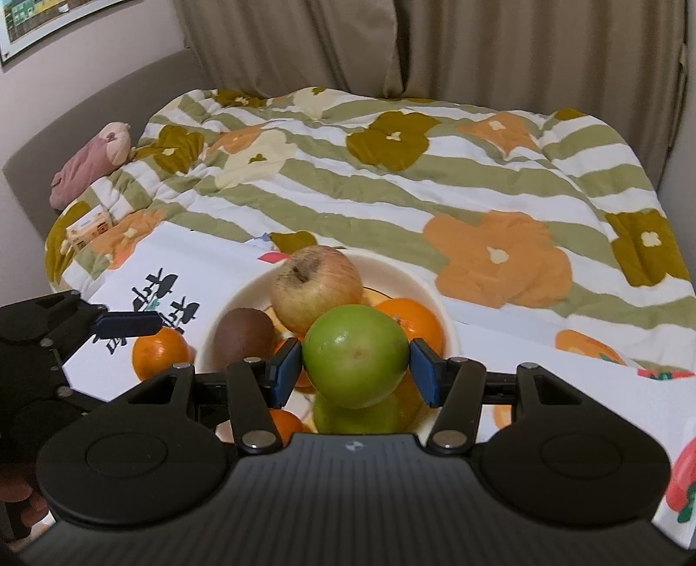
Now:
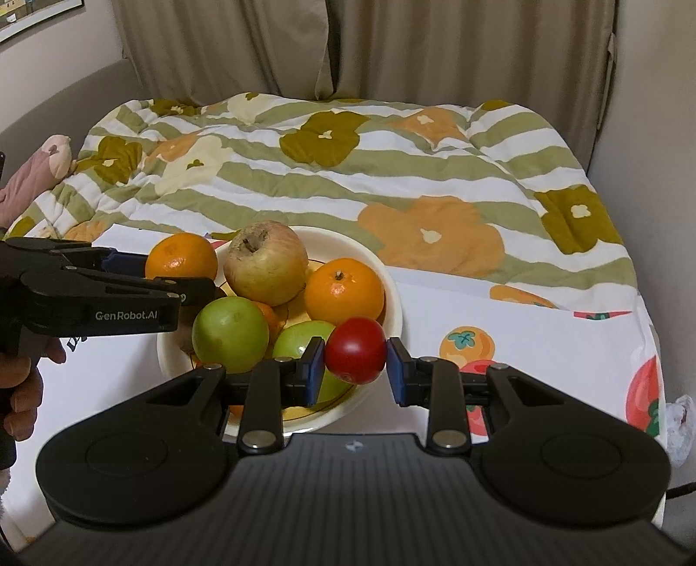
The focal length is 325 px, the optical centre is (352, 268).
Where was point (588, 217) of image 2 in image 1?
[658, 247]
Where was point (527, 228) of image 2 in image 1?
[596, 254]
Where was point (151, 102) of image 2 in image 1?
[215, 93]
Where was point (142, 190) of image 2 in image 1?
[202, 182]
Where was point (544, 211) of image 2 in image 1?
[614, 236]
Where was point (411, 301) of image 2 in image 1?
[471, 345]
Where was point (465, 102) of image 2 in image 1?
[537, 109]
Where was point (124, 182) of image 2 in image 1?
[184, 172]
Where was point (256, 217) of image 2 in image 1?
[318, 220]
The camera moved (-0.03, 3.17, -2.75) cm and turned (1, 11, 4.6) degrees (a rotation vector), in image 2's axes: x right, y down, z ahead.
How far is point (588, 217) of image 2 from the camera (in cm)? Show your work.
In image 1: (658, 247)
Lens distortion: too large to triangulate
Estimated depth: about 56.8 cm
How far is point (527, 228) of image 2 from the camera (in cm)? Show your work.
In image 1: (596, 254)
Lens distortion: too large to triangulate
Estimated depth: about 57.8 cm
